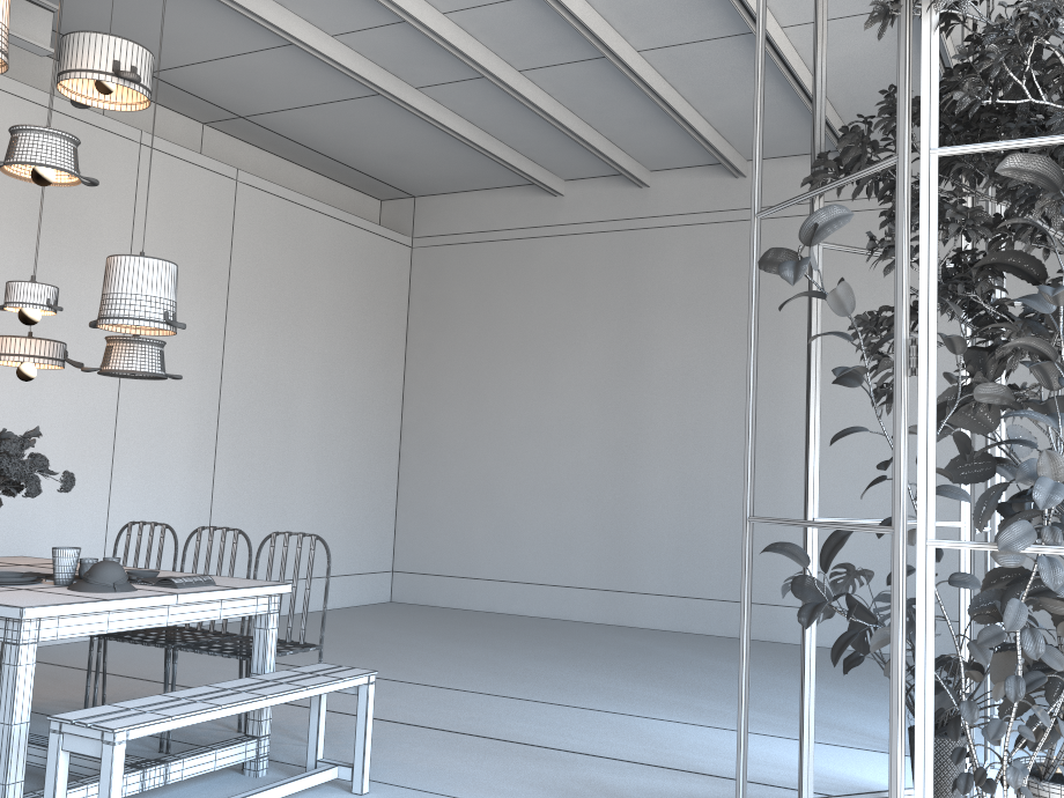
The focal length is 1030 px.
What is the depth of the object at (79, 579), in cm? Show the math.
Edges: (44, 580), (143, 582)
True size ≈ 39.9 cm
Size in pixels = sqrt((143 - 44)^2 + (582 - 580)^2) = 99 px
Depth = focal length * true size / size in pixels = 1030 * 39.9 / 99 = 415.1 cm
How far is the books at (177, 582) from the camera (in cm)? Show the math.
Edges: (131, 581), (211, 576)
True size ≈ 32.4 cm
Size in pixels = sqrt((211 - 131)^2 + (581 - 576)^2) = 80 px
Depth = focal length * true size / size in pixels = 1030 * 32.4 / 80 = 417.1 cm
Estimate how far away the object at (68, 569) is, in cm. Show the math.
Edges: (66, 546), (66, 586)
True size ≈ 15.4 cm
Size in pixels = 586 - 546 = 40 px
Depth = focal length * true size / size in pixels = 1030 * 15.4 / 40 = 396.6 cm
